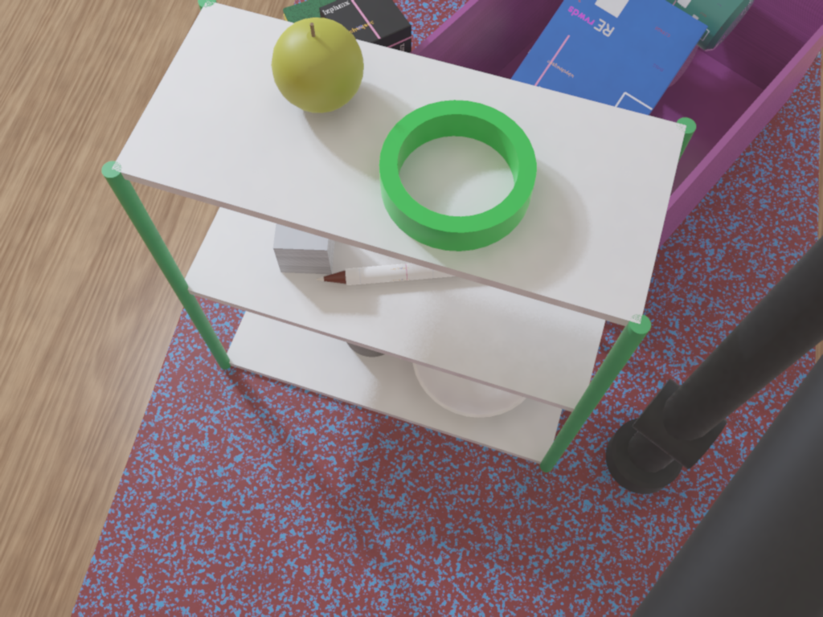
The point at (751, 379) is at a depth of 21.5 in.
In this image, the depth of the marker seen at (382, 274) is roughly 27.3 in.
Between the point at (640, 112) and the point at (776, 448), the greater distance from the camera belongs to the point at (640, 112).
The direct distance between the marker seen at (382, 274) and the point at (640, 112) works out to 13.9 in.
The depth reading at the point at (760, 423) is 33.5 in.
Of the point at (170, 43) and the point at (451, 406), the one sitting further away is the point at (170, 43).
